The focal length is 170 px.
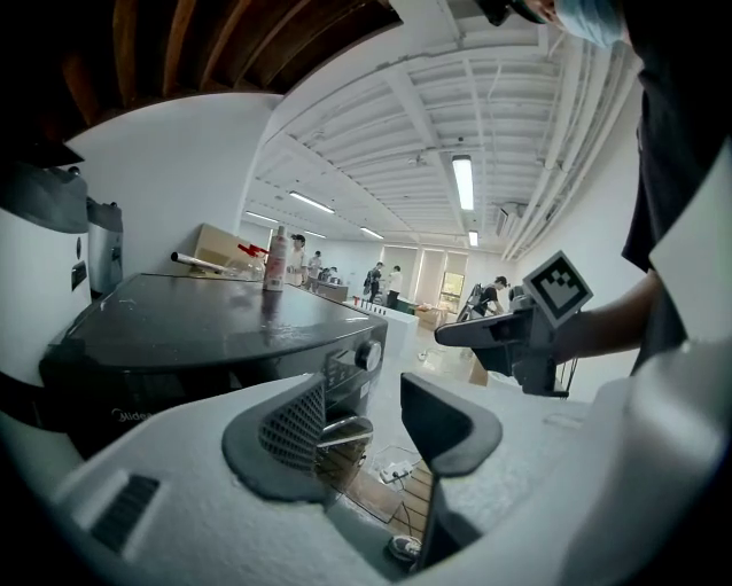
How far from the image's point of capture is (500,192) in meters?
2.06

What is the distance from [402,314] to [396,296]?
142.9cm

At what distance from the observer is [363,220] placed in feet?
15.59

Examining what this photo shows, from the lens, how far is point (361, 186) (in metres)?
3.13

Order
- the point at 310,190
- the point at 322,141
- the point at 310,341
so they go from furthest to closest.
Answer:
the point at 310,190 > the point at 322,141 > the point at 310,341

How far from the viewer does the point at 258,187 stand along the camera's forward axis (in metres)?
3.41

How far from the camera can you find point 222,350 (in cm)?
15.8

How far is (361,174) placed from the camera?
8.891 feet

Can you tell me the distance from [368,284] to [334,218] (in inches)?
86.58

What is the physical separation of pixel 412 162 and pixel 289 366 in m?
2.28

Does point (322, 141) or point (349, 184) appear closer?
point (322, 141)

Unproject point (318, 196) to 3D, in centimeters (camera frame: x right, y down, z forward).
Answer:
(-116.5, -235.8, 385.2)

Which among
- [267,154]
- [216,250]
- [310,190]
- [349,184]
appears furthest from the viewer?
[310,190]

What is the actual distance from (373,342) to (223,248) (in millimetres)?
1375

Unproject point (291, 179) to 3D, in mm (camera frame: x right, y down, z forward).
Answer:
(-1543, -2366, 3081)

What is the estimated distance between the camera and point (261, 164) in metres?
2.49

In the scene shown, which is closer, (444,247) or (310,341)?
(310,341)

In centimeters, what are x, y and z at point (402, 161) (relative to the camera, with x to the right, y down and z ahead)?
(51.9, -190.1, 211.8)

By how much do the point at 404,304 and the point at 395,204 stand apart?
2559 millimetres

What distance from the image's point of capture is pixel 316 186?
10.823ft

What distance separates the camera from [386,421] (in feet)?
4.60

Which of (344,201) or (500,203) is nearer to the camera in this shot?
(500,203)

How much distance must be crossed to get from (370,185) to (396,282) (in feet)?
8.12
